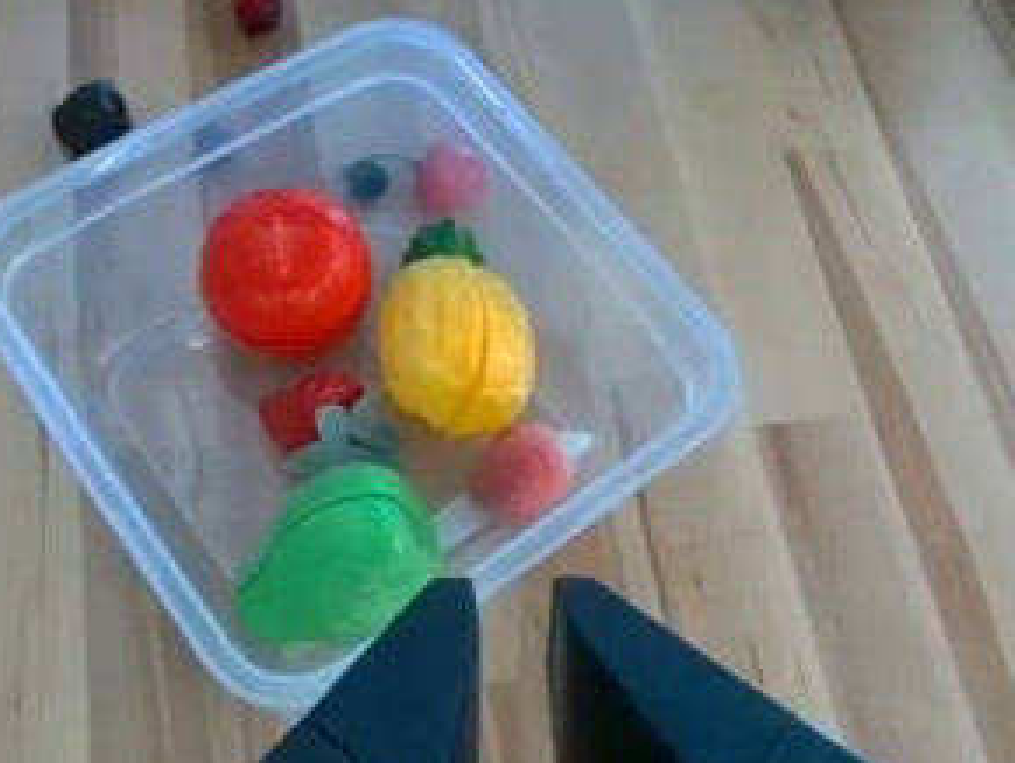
Question: When the tupperware is moved to the strawberry at (295, 404), does it go right or left in the photo?
Answer: right

Question: For the tupperware at (75, 264) to reach the location of the red tomato-like toy at (285, 271), what distances along the camera's left/right, up/down and forward/back are needed?
Answer: right 0.076m, down 0.009m, back 0.044m

Question: Picture-wise, does getting the strawberry at (295, 404) to the tupperware require moving it down or up?
Answer: up

Question: The gripper's maximum opening is 0.12m. Is the red tomato-like toy too wide to go between the fingers? Yes or no?
Answer: no

